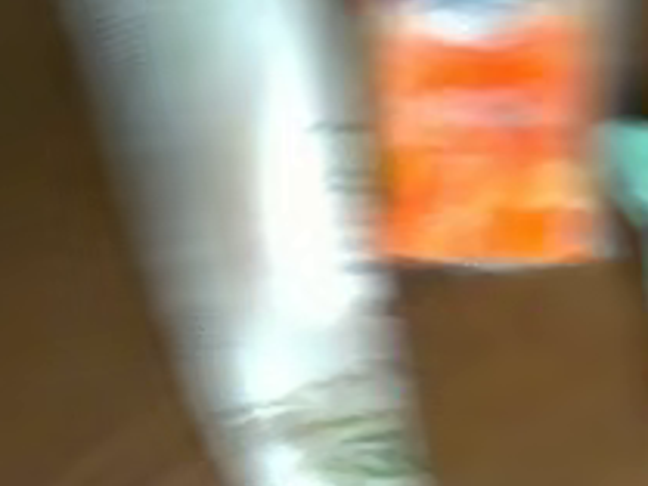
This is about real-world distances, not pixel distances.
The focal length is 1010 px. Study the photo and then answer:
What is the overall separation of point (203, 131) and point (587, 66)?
0.089 metres

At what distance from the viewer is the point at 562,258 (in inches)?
9.14

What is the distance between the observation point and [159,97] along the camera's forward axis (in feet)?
0.770

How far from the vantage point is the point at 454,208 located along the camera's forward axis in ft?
0.768

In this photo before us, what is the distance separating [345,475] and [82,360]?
0.297 feet

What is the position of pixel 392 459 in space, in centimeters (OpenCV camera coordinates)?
(1.8, 5.7, 26.0)

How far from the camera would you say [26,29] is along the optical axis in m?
0.292

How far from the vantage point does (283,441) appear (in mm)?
263

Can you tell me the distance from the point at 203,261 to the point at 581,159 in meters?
0.098

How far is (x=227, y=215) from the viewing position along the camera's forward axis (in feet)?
0.821

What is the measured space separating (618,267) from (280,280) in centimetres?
8.4

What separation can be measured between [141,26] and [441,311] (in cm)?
10.2

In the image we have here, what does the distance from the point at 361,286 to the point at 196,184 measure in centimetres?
4.8

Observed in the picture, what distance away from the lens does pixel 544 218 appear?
0.752 feet

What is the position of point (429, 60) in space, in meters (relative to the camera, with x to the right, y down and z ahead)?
(0.024, -0.041, 0.226)

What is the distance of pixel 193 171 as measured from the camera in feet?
0.803

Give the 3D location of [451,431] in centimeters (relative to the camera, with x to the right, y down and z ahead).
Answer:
(3.4, 5.0, 26.5)

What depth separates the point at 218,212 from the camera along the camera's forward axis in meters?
0.251
